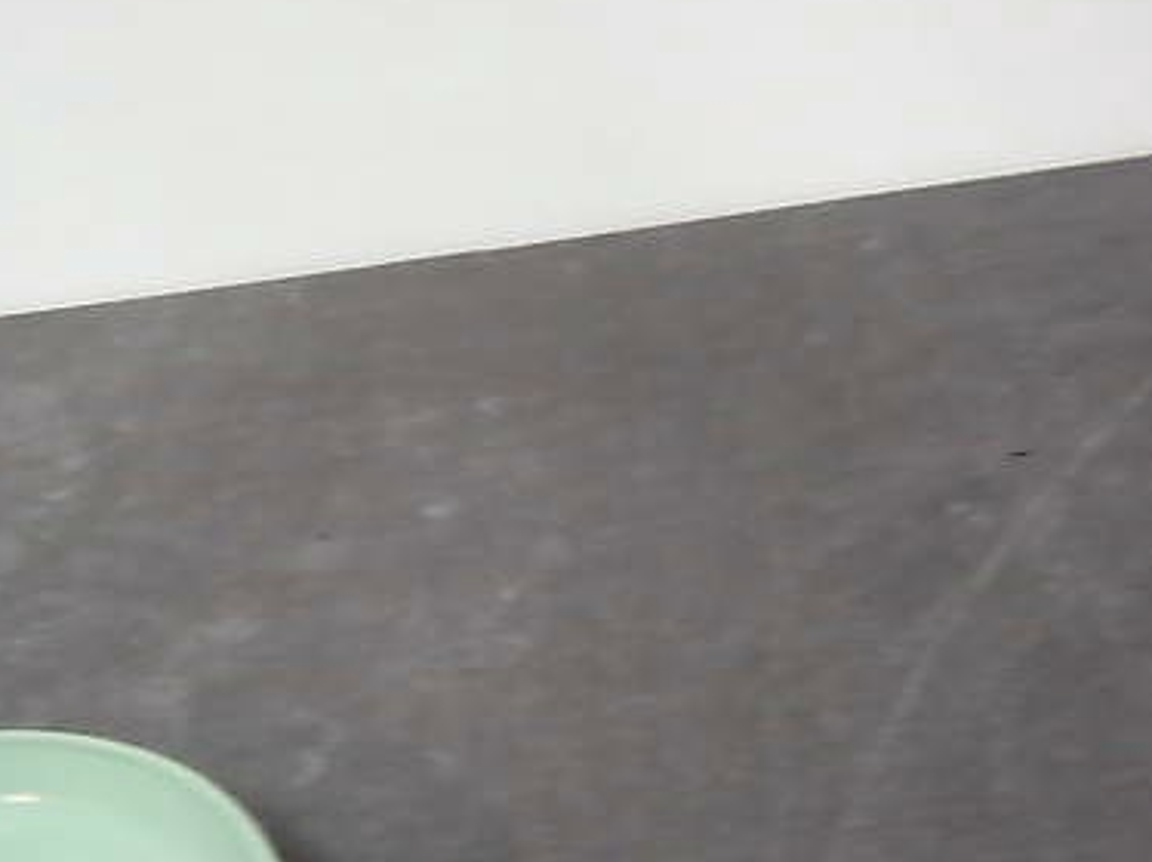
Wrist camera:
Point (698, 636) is 0.0 cm above the table.
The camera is 21.4 cm above the table.
